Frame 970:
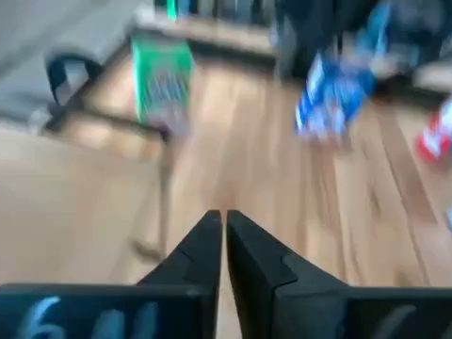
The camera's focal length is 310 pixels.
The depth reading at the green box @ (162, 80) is 39.9 cm.
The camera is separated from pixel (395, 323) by 3.8 cm.
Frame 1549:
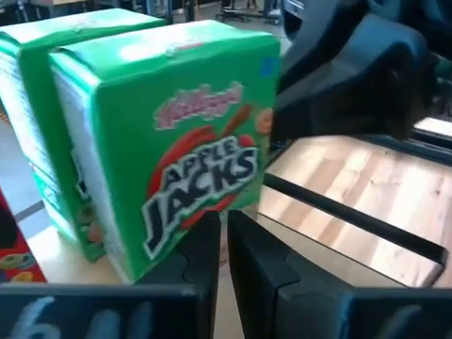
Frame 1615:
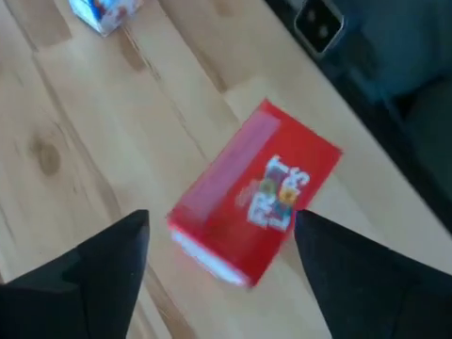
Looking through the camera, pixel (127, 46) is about 27.6 cm away.
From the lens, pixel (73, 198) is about 23.0 cm away.
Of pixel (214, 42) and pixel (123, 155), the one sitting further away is pixel (214, 42).
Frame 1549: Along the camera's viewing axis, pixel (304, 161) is 53.7 cm out.
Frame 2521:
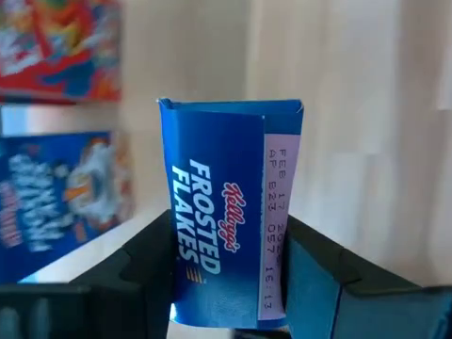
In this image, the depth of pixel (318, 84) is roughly 33.6 cm.
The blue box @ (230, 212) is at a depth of 8.0 cm.
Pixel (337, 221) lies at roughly 35.1 cm from the camera.
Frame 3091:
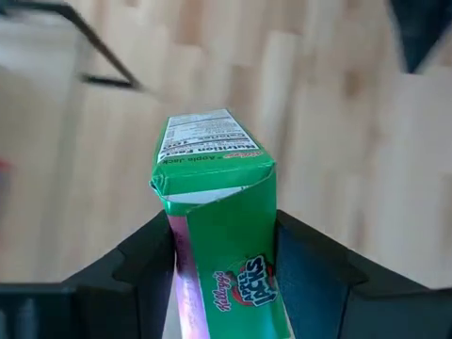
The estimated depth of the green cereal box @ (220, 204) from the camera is 8.1 cm.
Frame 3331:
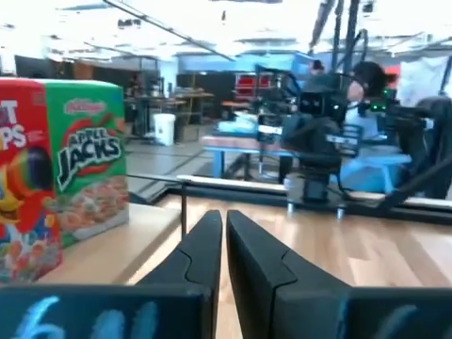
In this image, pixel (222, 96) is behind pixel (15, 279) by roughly 521.1 cm.
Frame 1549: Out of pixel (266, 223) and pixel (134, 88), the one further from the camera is pixel (266, 223).
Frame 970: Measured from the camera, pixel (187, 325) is 3.6 cm away.
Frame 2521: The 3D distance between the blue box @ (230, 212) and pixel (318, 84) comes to 29.3 cm.
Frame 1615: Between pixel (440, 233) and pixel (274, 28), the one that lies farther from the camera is pixel (274, 28).
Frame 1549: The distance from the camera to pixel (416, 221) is 42.9 cm.
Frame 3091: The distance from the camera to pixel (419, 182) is 38.1 cm.
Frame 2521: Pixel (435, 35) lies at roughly 30.5 cm from the camera.
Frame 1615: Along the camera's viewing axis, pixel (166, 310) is 21.6 cm out.
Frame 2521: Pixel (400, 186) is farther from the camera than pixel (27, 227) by 18.6 cm.
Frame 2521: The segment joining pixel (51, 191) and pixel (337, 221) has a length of 29.5 cm.
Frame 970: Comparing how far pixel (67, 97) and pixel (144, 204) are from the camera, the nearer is pixel (144, 204).
